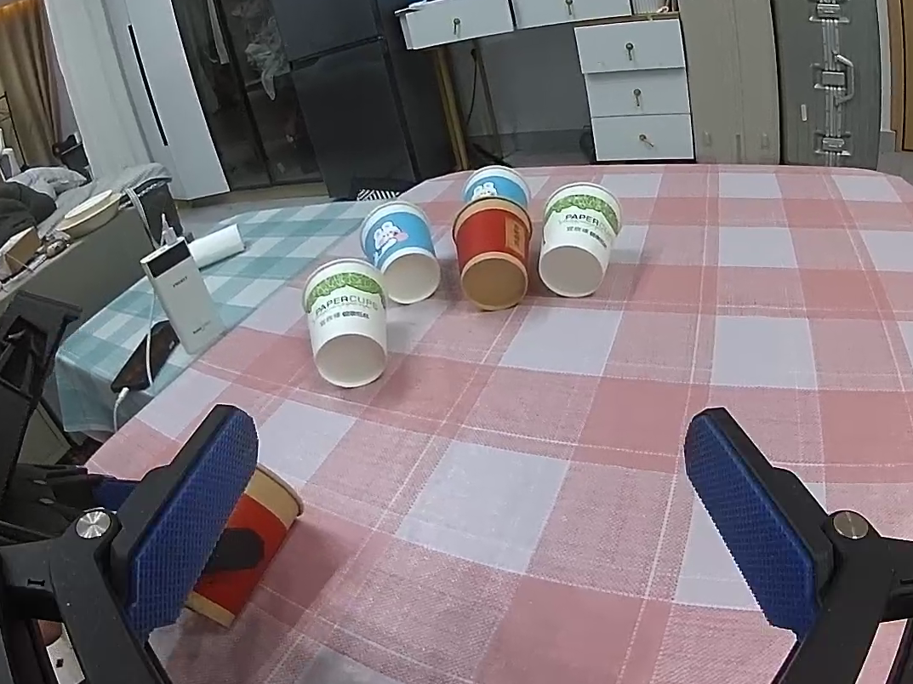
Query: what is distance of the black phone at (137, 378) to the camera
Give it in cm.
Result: 62.0 cm.
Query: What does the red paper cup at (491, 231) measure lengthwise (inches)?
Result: 4.0 in.
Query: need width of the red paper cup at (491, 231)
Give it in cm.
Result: 6.1 cm.
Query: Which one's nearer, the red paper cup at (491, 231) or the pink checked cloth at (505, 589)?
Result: The pink checked cloth.
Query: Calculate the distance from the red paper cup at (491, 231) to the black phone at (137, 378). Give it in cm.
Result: 55.2 cm.
